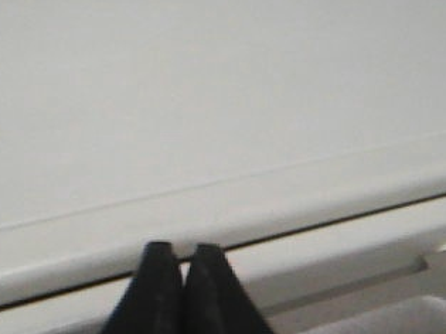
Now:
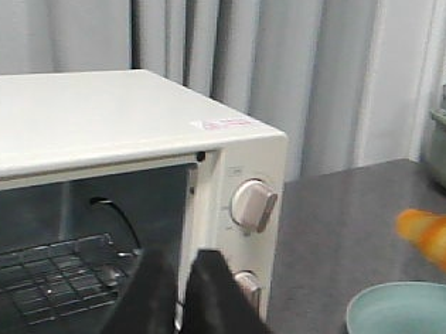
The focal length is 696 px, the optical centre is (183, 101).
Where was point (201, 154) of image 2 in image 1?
out of view
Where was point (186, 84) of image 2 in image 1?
out of view
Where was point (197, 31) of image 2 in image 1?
out of view
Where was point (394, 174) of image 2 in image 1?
out of view
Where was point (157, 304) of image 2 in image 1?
on the gripper
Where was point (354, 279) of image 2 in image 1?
out of view
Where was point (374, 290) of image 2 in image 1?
out of view
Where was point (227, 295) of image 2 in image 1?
on the gripper
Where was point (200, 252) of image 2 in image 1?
on the gripper
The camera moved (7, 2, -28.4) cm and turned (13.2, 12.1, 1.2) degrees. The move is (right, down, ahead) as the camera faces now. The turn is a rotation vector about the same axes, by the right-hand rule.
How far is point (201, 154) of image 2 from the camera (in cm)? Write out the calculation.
In image 1: out of view, so can't triangulate
Depth ≈ 48.2 cm
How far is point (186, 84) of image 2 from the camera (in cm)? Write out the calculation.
In image 1: out of view, so can't triangulate
Depth ≈ 88.6 cm
